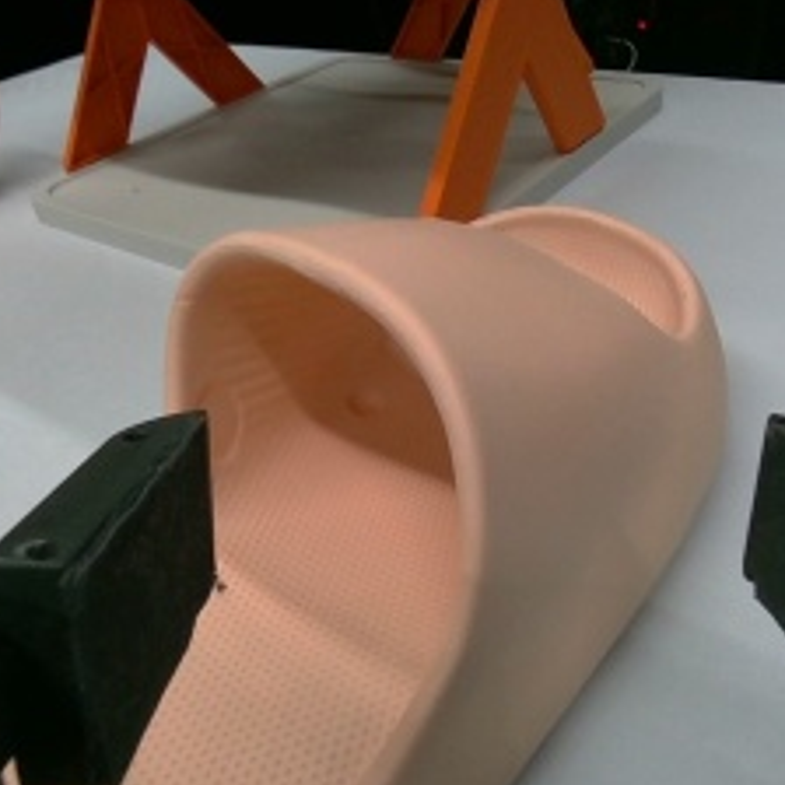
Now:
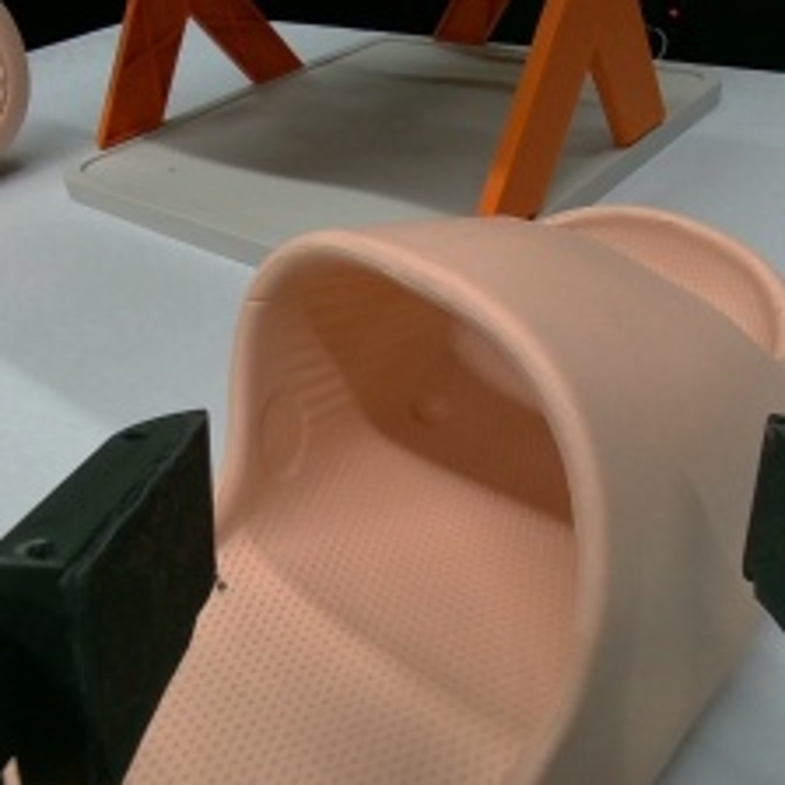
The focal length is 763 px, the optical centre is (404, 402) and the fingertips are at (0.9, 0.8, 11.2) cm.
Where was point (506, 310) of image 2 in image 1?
[401, 300]
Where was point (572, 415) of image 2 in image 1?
[455, 397]
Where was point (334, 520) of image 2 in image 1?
[272, 504]
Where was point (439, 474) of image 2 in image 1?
[373, 460]
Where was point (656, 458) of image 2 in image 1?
[545, 437]
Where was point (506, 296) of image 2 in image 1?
[402, 287]
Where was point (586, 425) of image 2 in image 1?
[468, 407]
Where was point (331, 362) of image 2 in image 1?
[264, 358]
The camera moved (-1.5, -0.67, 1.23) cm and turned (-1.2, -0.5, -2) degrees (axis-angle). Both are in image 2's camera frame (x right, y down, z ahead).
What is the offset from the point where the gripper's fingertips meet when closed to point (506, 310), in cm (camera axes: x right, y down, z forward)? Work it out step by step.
Match in image 1: (401, 300)
Lens distortion: small
Without the rotation = (401, 300) rotated by (1.2, 0.5, 2) degrees = (412, 284)
Shift in x = 412 - 506 = -94 px
Pixels from centre = 412 - 404 = 8 px
Depth = (focal length × move right - pixels from centre × move ahead) / shift = (763 × (-1.5) - 8 × 1.23) / (-94) = (-1144.5 - 9.84) / (-94) = -1154.34 / (-94) = 12.3 cm
Right of the camera = (x - centre x) × depth / focal length = (506 - 404) × 12.3 / 763 = 1.6 cm
Down from the camera = (y - centre y) × depth / focal length = (310 - 402) × 12.3 / 763 = -1.5 cm
Offset = (right, down, depth) - fingertips = (1.6, -1.5, 12.3) - (0.9, 0.8, 11.2) = (0.7, -2.3, 1.1) cm
If I closed now, would that point be between the fingertips? no
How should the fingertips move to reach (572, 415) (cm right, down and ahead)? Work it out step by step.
Match in image 1: (455, 397)
Lens distortion: small
Without the rotation = (455, 397) rotated by (1.2, 0.5, 2) degrees = (462, 383)
Shift in x = 462 - 572 = -110 px
Pixels from centre = 462 - 404 = 58 px
Depth = (focal length × move right - pixels from centre × move ahead) / shift = (763 × (-1.5) - 58 × 1.23) / (-110) = (-1144.5 - 71.34) / (-110) = -1215.84 / (-110) = 11.1 cm
Right of the camera = (x - centre x) × depth / focal length = (572 - 404) × 11.1 / 763 = 2.4 cm
Down from the camera = (y - centre y) × depth / focal length = (415 - 402) × 11.1 / 763 = 0.2 cm
Offset = (right, down, depth) - fingertips = (2.4, 0.2, 11.1) - (0.9, 0.8, 11.2) = (1.5, -0.6, -0.1) cm
If I closed now, would that point be between the fingertips? yes
